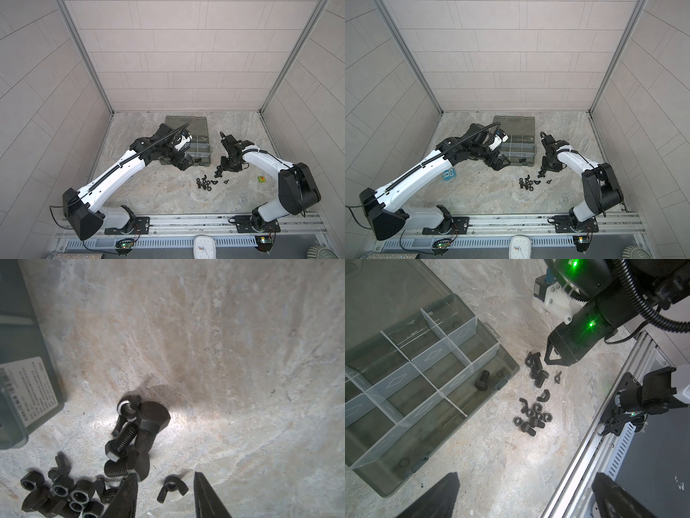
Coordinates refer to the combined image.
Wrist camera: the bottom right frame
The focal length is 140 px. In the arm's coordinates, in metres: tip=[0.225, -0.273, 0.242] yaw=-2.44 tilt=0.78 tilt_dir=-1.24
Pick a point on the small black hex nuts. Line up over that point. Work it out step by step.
Small black hex nuts: at (537, 407)
Going straight down, the gripper lands at: (491, 447)
Offset right in the image ≈ 0.108 m
Offset up in the image ≈ 0.084 m
Image right, in the arm's axes = (cos(yaw), sin(yaw)) = (cos(-2.44), sin(-2.44)) = (-0.764, -0.645)
Image up, in the arm's axes = (-sin(yaw), cos(yaw)) = (0.645, -0.764)
Move = offset right * image right + offset up * image up = 0.108 * (-0.764, -0.645) + 0.084 * (0.645, -0.764) = (-0.028, -0.134) m
Target = tip + move = (0.225, -0.273) + (-0.028, -0.134) = (0.197, -0.407) m
Distance to move = sqrt((-0.028)^2 + (-0.134)^2) = 0.137 m
Lined up already (within 0.02 m)? 0.137 >= 0.02, so no
